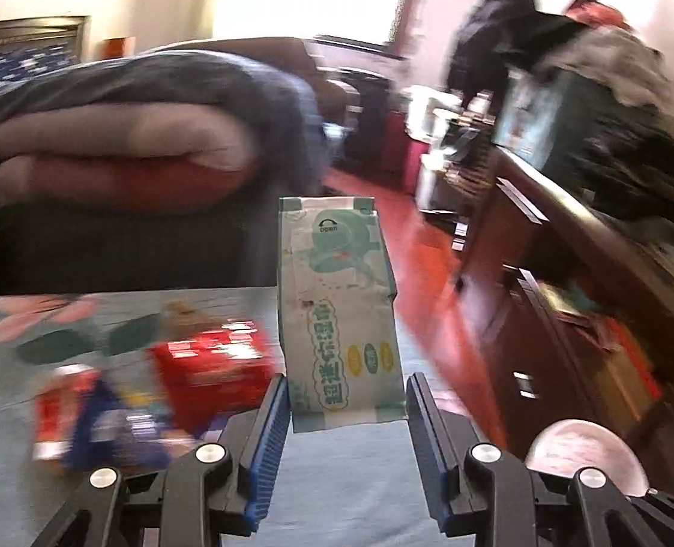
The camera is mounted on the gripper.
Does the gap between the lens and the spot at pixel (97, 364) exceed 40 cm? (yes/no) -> No.
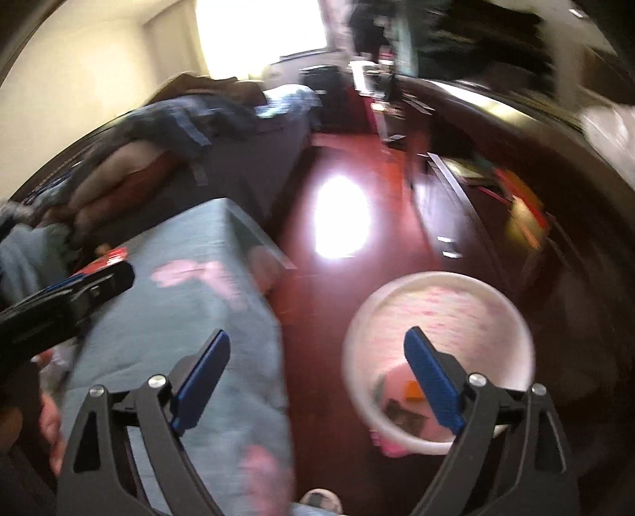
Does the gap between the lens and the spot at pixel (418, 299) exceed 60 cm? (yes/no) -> No.
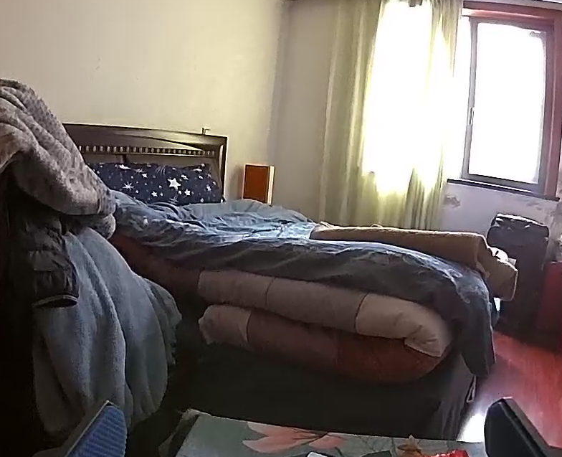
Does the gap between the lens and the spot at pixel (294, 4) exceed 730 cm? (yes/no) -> No.
